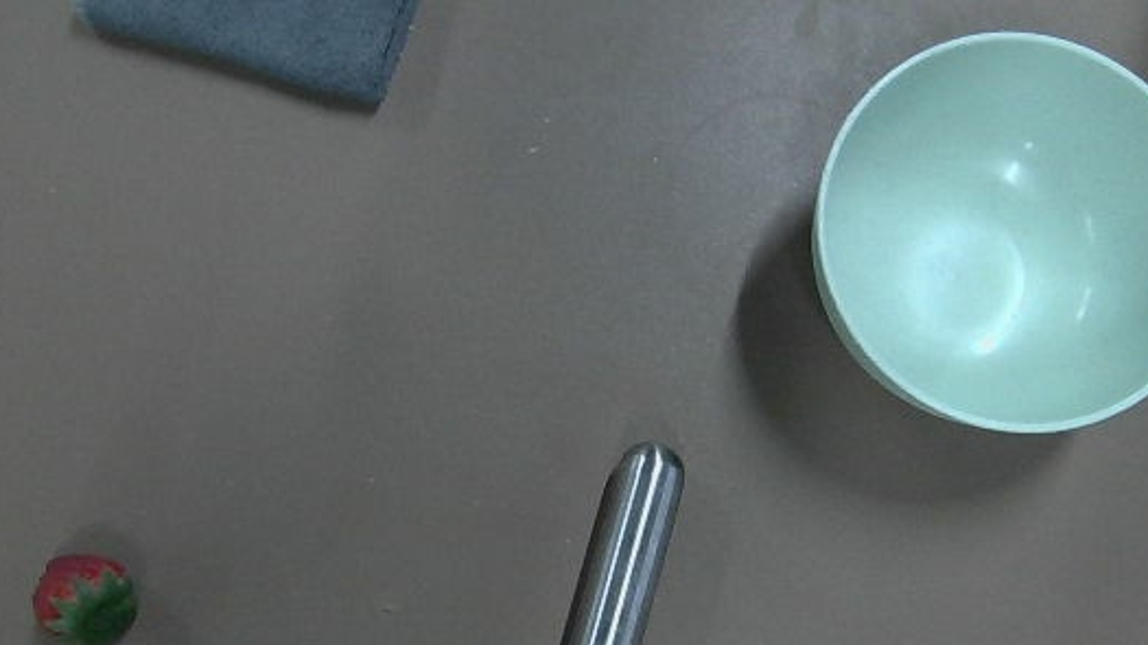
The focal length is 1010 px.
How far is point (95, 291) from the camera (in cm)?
37.6
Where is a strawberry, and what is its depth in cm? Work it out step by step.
Location: (84, 595)
Endpoints: (41, 580), (134, 618)
Span in the image = √((134 - 41)² + (618 - 580)²) = 100 px
True span ≈ 3.3 cm
Distance from the camera = focal length × true span / span in the image = 1010 × 3.3 / 100 = 33.3 cm
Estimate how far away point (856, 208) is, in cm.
36.0
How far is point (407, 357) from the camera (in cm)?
37.6
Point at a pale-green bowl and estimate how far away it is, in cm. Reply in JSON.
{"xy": [1017, 235], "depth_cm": 37.3}
